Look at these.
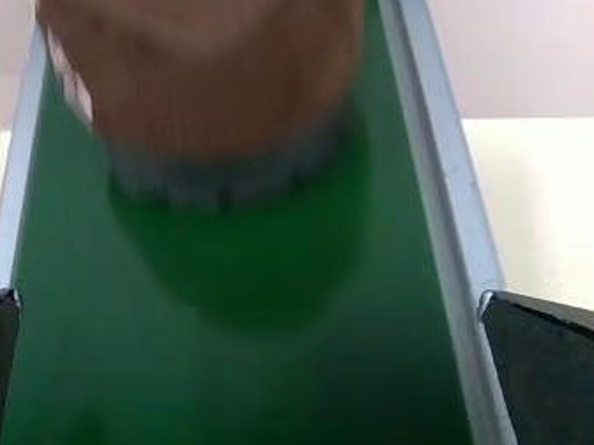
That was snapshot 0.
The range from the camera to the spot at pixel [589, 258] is 0.20 m.
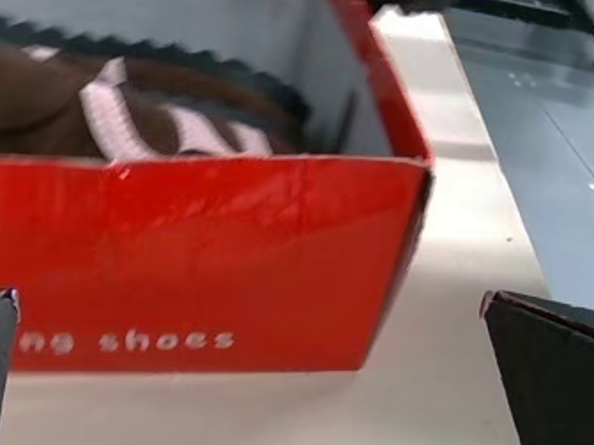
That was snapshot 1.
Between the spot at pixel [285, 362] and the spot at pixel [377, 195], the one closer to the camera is the spot at pixel [377, 195].
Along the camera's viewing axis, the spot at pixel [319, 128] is 0.26 m out.
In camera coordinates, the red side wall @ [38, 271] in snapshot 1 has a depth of 0.16 m.
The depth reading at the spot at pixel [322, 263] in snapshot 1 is 0.18 m.
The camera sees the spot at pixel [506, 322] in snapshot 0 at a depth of 0.10 m.
